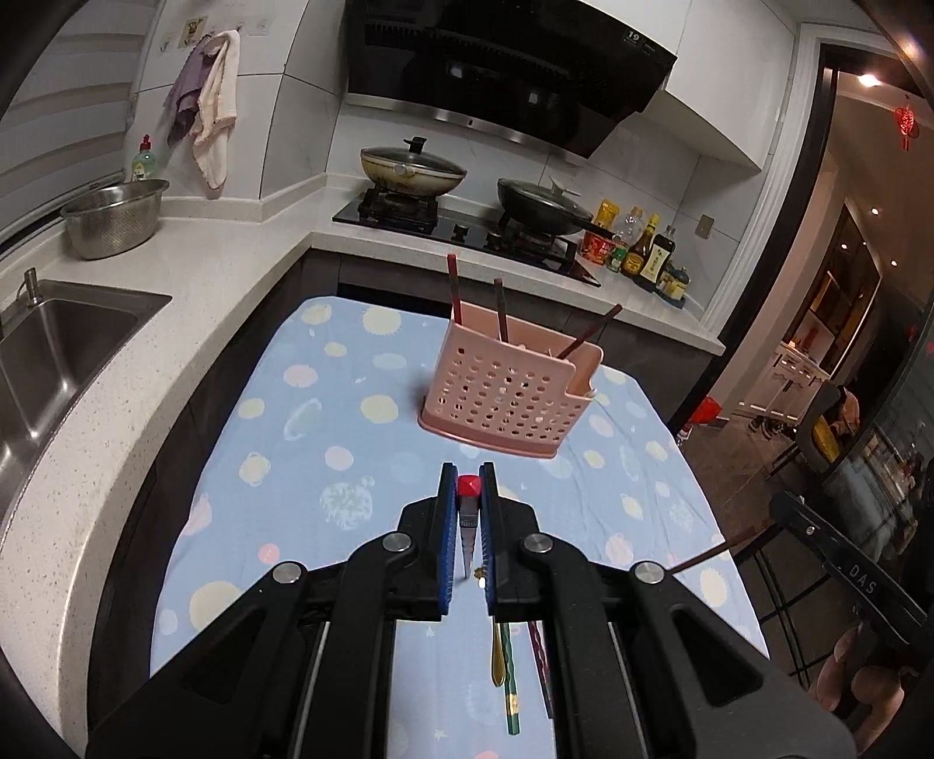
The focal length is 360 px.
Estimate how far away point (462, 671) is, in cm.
21.8
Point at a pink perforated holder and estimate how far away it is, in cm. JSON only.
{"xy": [497, 396], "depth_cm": 39.2}
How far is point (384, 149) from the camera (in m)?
0.857
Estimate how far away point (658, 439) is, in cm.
56.9
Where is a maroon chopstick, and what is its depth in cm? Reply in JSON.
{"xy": [452, 259], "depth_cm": 29.7}
